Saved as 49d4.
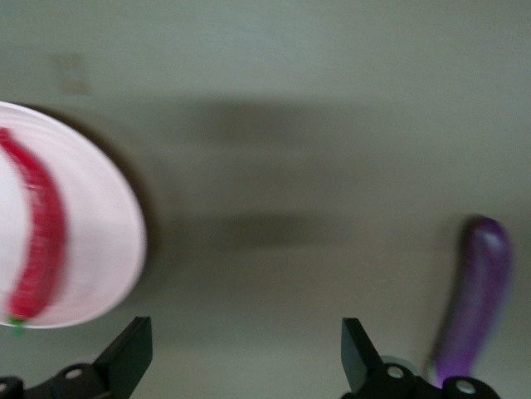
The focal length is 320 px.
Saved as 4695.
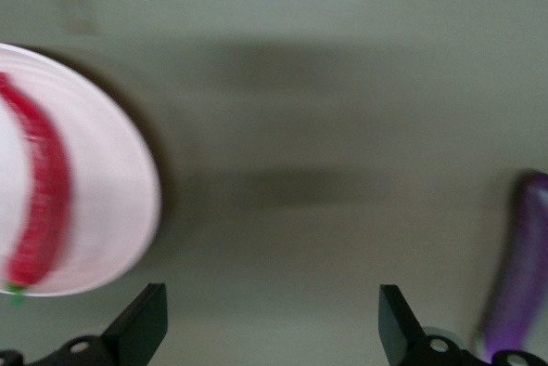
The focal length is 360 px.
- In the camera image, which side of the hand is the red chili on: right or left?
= left
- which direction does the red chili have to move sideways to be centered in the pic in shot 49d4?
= right
